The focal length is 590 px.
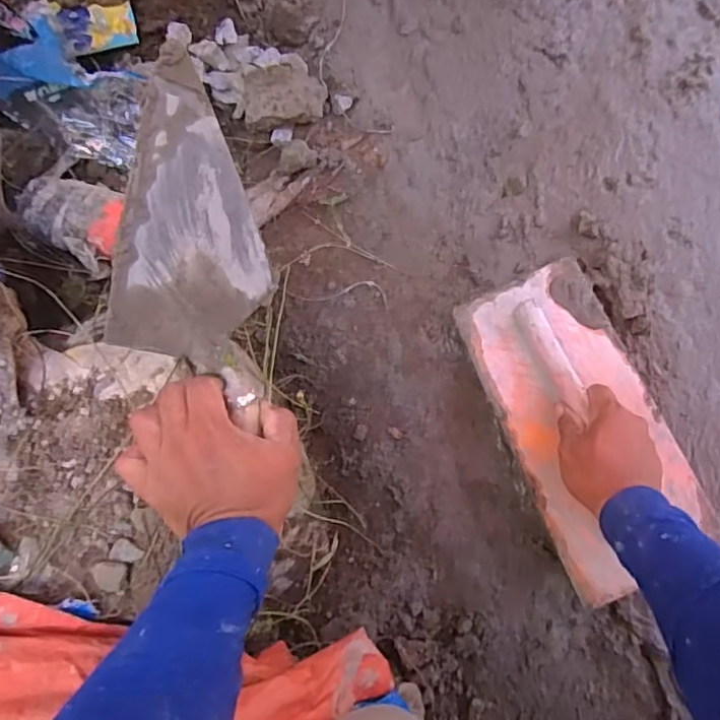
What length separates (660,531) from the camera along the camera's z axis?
1.469 ft

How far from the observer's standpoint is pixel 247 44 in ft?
2.374

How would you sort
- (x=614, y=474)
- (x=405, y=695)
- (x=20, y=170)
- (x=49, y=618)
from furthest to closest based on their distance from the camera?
(x=20, y=170), (x=405, y=695), (x=614, y=474), (x=49, y=618)

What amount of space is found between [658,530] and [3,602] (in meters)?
0.483

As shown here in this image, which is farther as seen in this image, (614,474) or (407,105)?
(407,105)

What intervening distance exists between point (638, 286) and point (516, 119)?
24.6 centimetres

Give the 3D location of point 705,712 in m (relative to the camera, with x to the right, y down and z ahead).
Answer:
(0.215, 0.218, 0.367)

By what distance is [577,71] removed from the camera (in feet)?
2.170

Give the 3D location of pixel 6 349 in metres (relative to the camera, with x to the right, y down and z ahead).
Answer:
(-0.300, -0.011, 0.517)

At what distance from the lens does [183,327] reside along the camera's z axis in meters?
0.479

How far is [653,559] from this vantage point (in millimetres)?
440

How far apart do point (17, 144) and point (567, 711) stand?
87.4 cm

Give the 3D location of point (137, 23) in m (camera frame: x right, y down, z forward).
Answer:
(-0.276, -0.420, 0.718)

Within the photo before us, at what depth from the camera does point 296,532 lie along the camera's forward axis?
1.905ft

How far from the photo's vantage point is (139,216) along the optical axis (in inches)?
16.37

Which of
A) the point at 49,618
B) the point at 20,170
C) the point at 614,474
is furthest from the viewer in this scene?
the point at 20,170

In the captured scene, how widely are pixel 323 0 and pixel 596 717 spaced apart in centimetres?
90.0

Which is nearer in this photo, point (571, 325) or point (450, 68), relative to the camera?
point (571, 325)

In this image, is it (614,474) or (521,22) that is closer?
(614,474)

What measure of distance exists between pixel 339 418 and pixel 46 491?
0.309 m

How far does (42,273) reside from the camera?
2.230ft

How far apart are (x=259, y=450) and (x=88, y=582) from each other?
17.0 centimetres

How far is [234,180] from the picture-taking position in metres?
0.452
